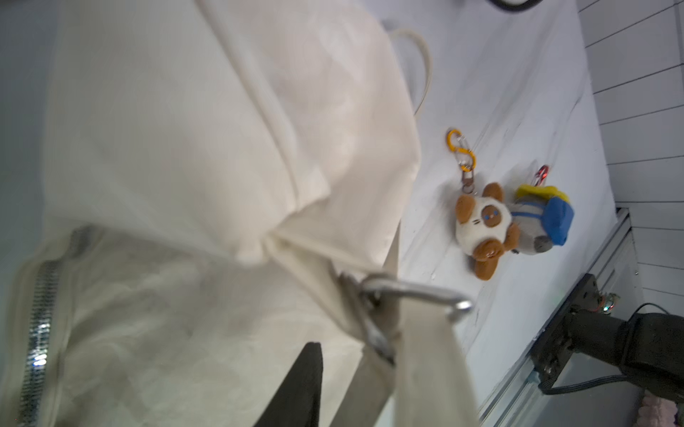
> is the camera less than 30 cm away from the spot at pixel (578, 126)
No
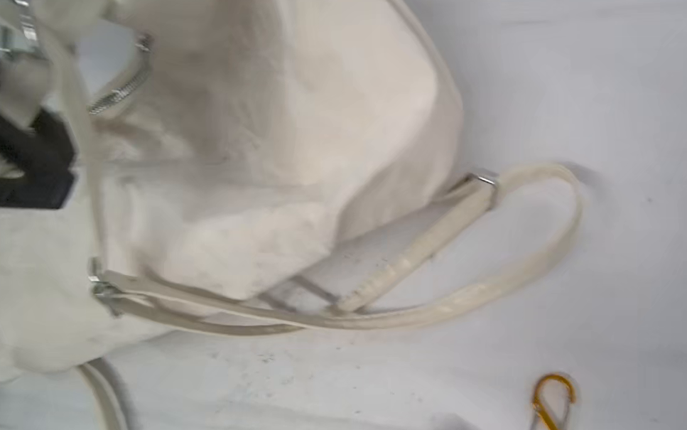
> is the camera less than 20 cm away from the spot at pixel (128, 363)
No
